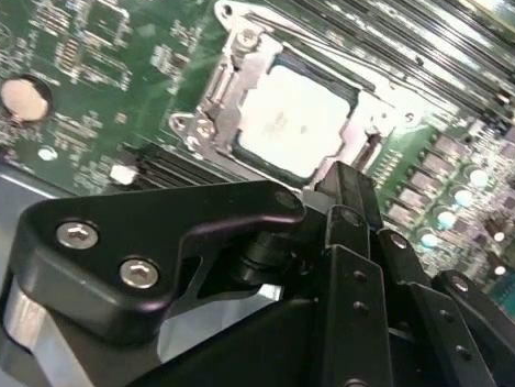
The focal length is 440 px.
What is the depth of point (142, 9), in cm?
18.8
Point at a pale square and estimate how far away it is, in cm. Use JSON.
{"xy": [293, 121], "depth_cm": 20.2}
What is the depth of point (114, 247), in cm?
7.1
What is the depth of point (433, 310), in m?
0.09
